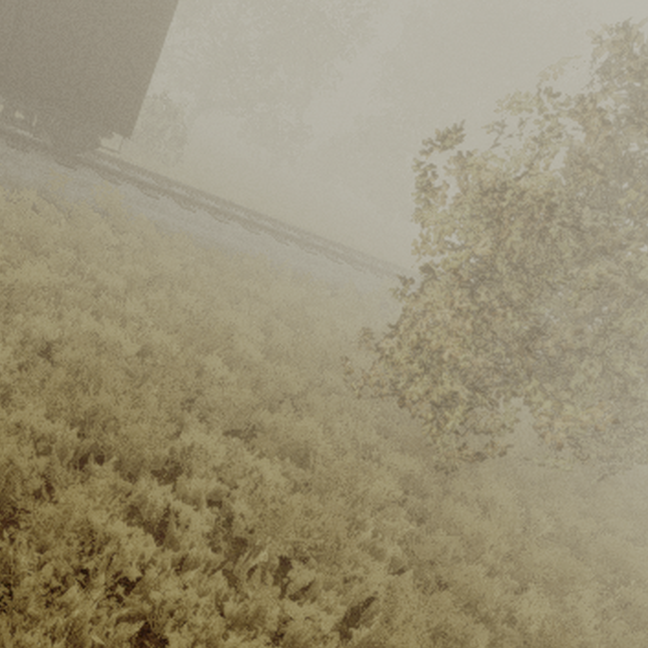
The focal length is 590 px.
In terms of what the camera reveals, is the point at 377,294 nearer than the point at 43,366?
No

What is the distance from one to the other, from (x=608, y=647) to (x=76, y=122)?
1283 cm

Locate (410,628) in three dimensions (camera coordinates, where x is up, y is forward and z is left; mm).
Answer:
(-2417, 4558, -664)

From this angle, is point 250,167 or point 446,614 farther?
point 250,167

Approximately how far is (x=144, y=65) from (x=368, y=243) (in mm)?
17728

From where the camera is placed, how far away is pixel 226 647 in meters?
3.91

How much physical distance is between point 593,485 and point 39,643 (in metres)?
10.9

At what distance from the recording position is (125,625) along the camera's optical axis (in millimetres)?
3605

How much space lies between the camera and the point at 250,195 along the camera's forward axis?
25554mm

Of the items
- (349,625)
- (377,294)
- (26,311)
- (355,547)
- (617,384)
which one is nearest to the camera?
(349,625)

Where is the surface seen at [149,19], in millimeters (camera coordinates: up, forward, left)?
(5892, 11782, 3485)

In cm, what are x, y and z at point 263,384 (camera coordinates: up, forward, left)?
(-90, 843, 92)

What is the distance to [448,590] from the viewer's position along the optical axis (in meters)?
6.07

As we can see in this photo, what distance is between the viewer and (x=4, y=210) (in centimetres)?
931

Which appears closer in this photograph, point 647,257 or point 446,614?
point 446,614

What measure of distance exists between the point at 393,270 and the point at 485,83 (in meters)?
15.5

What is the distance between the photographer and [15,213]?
896cm

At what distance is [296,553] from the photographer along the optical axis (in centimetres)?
550

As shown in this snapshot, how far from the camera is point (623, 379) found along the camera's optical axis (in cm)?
1000

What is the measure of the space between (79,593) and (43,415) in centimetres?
209

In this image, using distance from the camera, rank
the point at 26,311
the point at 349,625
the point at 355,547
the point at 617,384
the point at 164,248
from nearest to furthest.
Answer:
the point at 349,625
the point at 355,547
the point at 26,311
the point at 617,384
the point at 164,248
